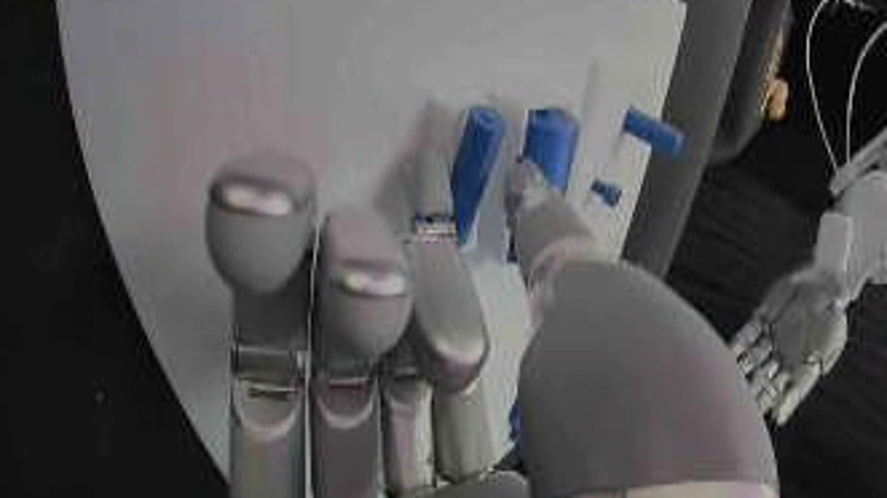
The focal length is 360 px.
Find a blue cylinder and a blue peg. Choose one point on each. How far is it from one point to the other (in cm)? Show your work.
Blue cylinder: at (481, 159), depth ≈ 14.3 cm
Blue peg: at (550, 145), depth ≈ 15.3 cm
Difference across the image ≈ 3.1 cm
Depth difference = 15.3 - 14.3 = 1.0 cm
Straight-line distance = sqrt(difference across the image^2 + depth difference^2) = sqrt(3.1^2 + 1.0^2) = 3.3 cm
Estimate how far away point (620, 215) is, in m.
0.345
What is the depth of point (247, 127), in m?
0.092
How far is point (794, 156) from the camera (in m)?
2.210
